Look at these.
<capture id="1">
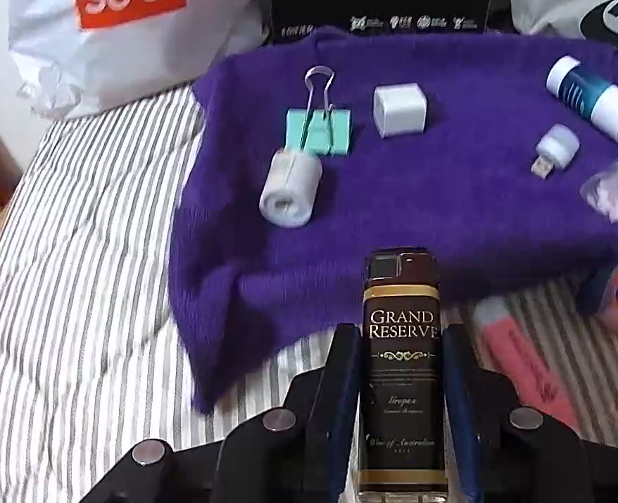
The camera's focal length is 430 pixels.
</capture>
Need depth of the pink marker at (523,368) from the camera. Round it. 16 cm.
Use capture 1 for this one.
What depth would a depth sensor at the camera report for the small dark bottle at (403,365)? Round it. 11 cm.
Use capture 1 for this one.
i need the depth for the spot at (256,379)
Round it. 19 cm.
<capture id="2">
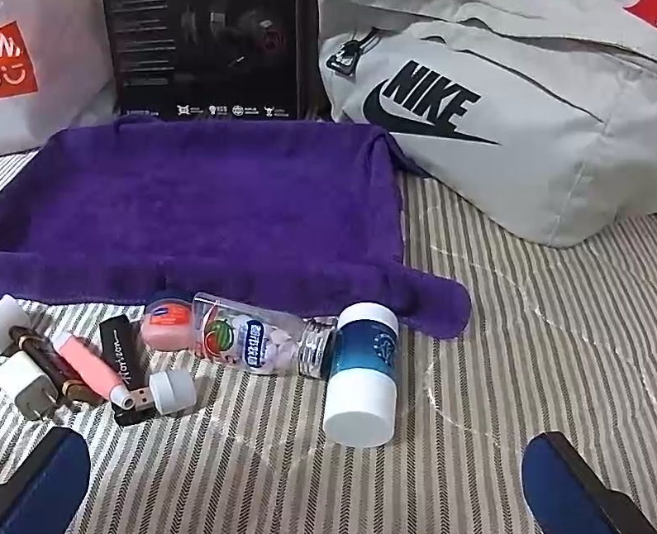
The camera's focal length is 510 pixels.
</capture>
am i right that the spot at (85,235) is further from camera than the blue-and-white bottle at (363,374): Yes.
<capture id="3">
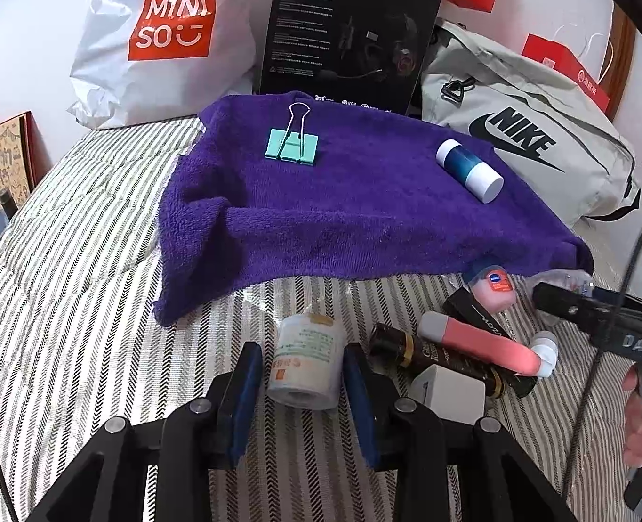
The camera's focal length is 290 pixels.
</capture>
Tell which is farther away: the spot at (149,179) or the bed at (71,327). The spot at (149,179).
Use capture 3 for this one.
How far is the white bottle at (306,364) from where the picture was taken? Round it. 9 cm.
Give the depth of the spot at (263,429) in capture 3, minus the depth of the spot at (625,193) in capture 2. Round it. -23 cm.
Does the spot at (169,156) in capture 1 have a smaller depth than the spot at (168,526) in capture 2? No.
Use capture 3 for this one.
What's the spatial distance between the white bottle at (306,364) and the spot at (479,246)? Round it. 14 cm.
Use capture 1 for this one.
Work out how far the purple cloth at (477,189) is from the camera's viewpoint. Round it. 24 cm.
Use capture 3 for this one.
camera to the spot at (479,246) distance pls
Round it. 17 cm.
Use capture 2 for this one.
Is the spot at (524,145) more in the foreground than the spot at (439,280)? No.
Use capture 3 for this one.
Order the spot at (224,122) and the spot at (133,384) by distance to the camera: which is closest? The spot at (133,384).
